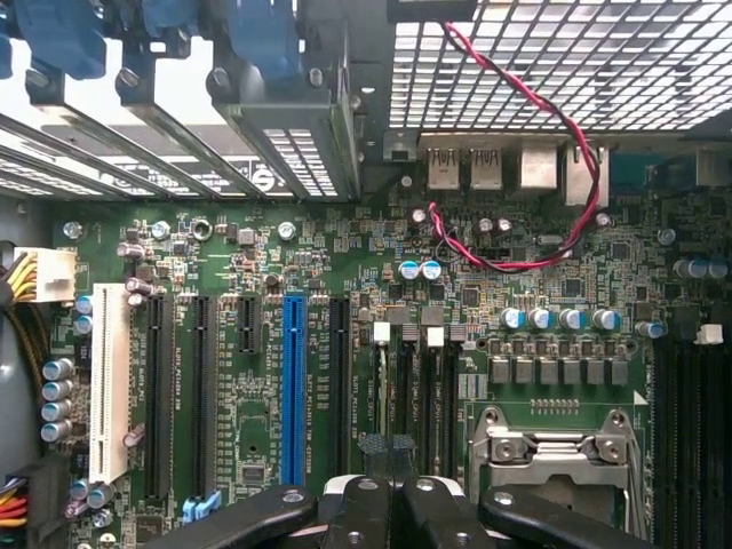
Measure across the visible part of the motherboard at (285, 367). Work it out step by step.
True size ≈ 26.5 cm
Edges: (74, 372), (653, 359)
Size in the image = √((653 − 74)² + (372 − 359)²) = 579 px
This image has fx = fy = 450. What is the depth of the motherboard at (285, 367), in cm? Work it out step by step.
Distance = focal length × true size / size in the image = 450 × 26.5 / 579 = 20.6 cm
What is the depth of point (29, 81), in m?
0.097
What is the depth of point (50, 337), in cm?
20.8
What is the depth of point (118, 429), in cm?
19.8
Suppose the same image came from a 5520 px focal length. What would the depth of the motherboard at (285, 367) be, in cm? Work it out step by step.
Distance = focal length × true size / size in the image = 5520 × 26.5 / 579 = 252.6 cm
